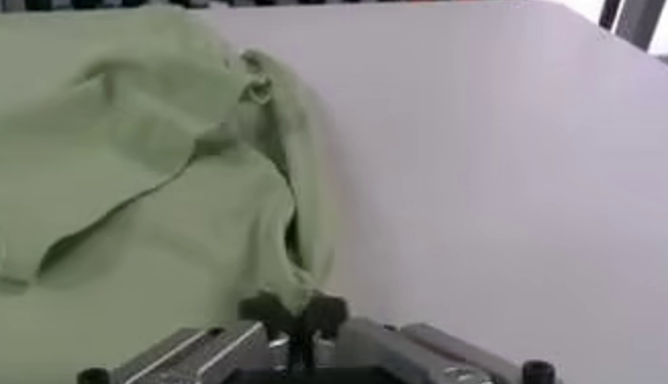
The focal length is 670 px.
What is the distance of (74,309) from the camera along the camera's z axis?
24.1 cm

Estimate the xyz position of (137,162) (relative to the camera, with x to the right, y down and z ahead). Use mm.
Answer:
(-85, -13, 282)

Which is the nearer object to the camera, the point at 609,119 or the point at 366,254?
the point at 366,254

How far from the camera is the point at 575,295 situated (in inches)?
9.85

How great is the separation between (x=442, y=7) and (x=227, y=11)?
0.159 m

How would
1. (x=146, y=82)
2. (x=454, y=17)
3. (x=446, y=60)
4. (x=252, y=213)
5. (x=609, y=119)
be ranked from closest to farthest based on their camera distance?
1. (x=252, y=213)
2. (x=146, y=82)
3. (x=609, y=119)
4. (x=446, y=60)
5. (x=454, y=17)

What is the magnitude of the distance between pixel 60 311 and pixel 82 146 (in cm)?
7.9

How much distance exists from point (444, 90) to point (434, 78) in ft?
0.050

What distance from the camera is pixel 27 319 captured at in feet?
0.741

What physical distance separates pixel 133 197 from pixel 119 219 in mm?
12

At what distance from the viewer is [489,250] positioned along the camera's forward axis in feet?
0.873

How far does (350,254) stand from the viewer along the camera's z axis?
0.833 ft

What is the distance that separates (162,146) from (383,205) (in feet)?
0.323

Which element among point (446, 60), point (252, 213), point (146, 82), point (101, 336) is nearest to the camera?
point (101, 336)

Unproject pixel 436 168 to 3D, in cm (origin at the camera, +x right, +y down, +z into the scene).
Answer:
(4.6, -1.1, 31.0)

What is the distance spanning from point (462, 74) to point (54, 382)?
281 mm

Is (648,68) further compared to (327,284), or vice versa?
(648,68)

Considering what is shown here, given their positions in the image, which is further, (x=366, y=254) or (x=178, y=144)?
(x=178, y=144)

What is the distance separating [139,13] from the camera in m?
0.406

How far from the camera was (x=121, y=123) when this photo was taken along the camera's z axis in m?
0.293

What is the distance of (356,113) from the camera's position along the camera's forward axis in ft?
1.135

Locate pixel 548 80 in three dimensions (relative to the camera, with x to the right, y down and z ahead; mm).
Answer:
(125, -66, 403)

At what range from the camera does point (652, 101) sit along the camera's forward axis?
15.53 inches
